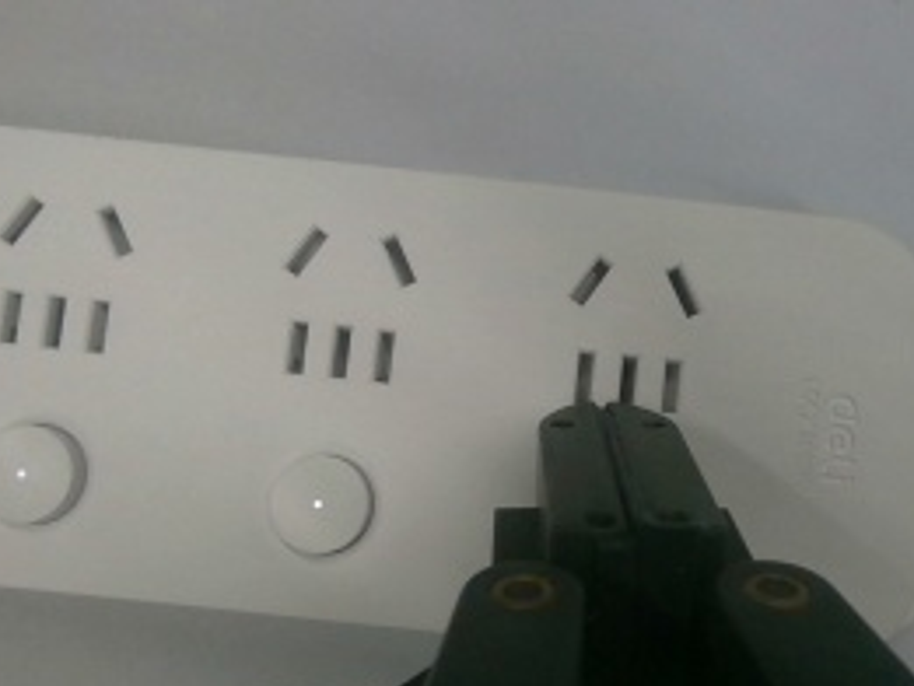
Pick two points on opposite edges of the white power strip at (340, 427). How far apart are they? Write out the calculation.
Physical span ≈ 6.6 cm
Edges: (321, 618), (367, 169)
Span in the image = √((367 − 321)² + (618 − 169)²) = 451 px
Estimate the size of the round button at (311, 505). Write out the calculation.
Physical span ≈ 1.5 cm
Edges: (271, 505), (372, 505)
Span in the image = 372 − 271 = 101 px
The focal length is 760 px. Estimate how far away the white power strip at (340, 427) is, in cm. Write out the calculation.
Depth = focal length × physical span ÷ span in the image = 760 × 6.6 ÷ 451 = 11.1 cm
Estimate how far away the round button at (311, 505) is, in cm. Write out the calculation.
Depth = focal length × physical span ÷ span in the image = 760 × 1.5 ÷ 101 = 11.3 cm
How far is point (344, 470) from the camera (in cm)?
11.0
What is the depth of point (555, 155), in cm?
14.5
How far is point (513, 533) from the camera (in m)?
0.09
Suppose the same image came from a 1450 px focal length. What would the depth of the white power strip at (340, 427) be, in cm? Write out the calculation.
Depth = focal length × physical span ÷ span in the image = 1450 × 6.6 ÷ 451 = 21.2 cm
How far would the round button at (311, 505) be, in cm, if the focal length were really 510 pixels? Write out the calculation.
Depth = focal length × physical span ÷ span in the image = 510 × 1.5 ÷ 101 = 7.6 cm
